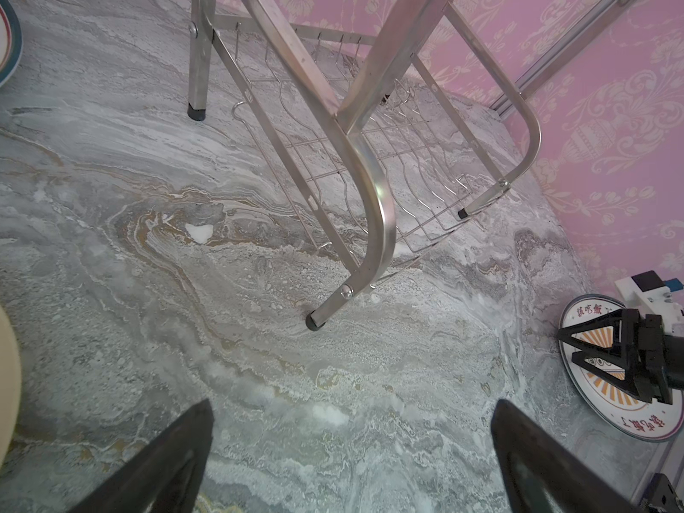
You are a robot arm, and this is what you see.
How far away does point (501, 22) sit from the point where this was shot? 55.5 centimetres
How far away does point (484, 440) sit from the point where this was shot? 29.9 centimetres
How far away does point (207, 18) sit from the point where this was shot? 22.3 centimetres
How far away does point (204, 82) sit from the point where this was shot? 26.6 centimetres
